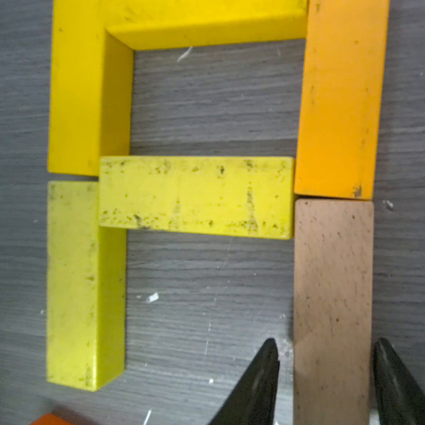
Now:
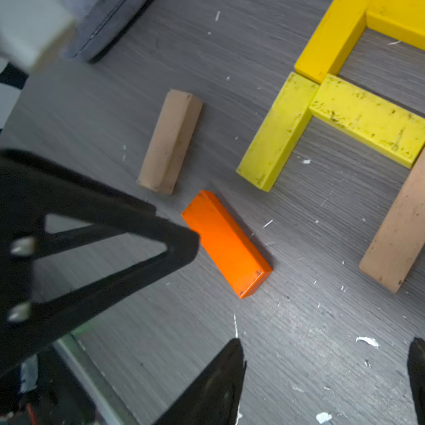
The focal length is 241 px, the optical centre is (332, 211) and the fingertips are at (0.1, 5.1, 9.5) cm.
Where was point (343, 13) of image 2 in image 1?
[76, 50]
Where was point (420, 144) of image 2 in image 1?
[287, 201]
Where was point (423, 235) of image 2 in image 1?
[362, 348]
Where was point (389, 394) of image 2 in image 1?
out of view
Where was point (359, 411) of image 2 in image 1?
out of view
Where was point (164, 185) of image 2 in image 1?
out of view
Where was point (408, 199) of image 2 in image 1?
[312, 302]
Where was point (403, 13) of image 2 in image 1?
[160, 3]
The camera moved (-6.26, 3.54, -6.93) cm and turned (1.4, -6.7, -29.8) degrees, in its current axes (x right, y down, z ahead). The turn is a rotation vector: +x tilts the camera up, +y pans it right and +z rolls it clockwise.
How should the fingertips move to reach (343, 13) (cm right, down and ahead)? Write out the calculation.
Same point in image 1: (76, 50)
Lens distortion: small
Without the rotation = (76, 50) rotated by (-1.4, 6.7, 29.8) degrees = (229, -17)
Disparity in x = 229 - 343 = -114 px
Pixels from centre = 229 - 332 = -103 px
Depth = (focal length · move right - pixels from centre · move ahead) / disparity = (241 · (-6.26) - (-103) · (-6.93)) / (-114) = (-1508.66 - 713.79) / (-114) = -2222.45 / (-114) = 19.5 cm
Right of the camera ≈ 0.9 cm
Down from the camera ≈ -15.0 cm
From the fingertips = (right, down, depth) - fingertips = (0.9, -15.0, 19.5) - (0.1, 5.1, 9.5) = (0.8, -20.1, 10.0) cm
Is that point where the fingertips would close? no
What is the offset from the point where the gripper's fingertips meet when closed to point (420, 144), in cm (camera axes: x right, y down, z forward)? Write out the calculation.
Same point in image 1: (287, 201)
Lens distortion: small
Without the rotation = (287, 201) rotated by (-1.4, 6.7, 29.8) degrees = (324, 193)
Disparity in x = 324 - 420 = -96 px
Pixels from centre = 324 - 332 = -8 px
Depth = (focal length · move right - pixels from centre · move ahead) / disparity = (241 · (-6.26) - (-8) · (-6.93)) / (-96) = (-1508.66 - 55.44) / (-96) = -1564.1 / (-96) = 16.3 cm
Right of the camera ≈ 6.0 cm
Down from the camera ≈ -4.3 cm
From the fingertips = (right, down, depth) - fingertips = (6.0, -4.3, 16.3) - (0.1, 5.1, 9.5) = (5.9, -9.4, 6.8) cm
Is that point where the fingertips would close? no
